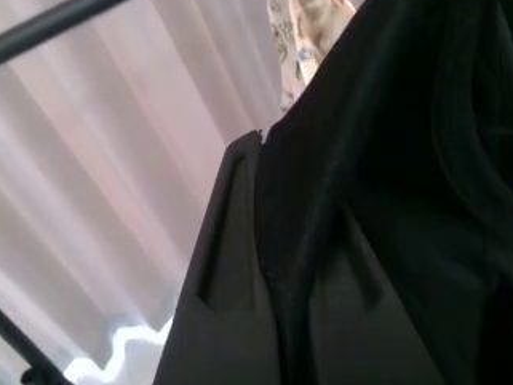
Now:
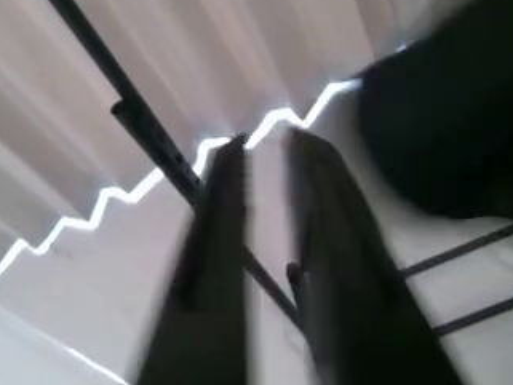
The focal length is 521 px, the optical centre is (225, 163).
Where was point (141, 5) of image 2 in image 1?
[53, 213]
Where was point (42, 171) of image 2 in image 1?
out of view
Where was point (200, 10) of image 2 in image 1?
[110, 213]
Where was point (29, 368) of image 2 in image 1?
out of view
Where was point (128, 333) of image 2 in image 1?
out of view
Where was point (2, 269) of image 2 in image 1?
out of view
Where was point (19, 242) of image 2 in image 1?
out of view
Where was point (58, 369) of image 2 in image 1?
out of view
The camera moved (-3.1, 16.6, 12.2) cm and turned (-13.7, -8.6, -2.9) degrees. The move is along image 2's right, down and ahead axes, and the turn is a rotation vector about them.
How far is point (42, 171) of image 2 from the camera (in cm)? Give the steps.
Same point in image 1: out of view, so can't triangulate
Estimated depth: about 150.4 cm
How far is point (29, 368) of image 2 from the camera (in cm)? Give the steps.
Same point in image 1: out of view, so can't triangulate
Estimated depth: about 136.0 cm
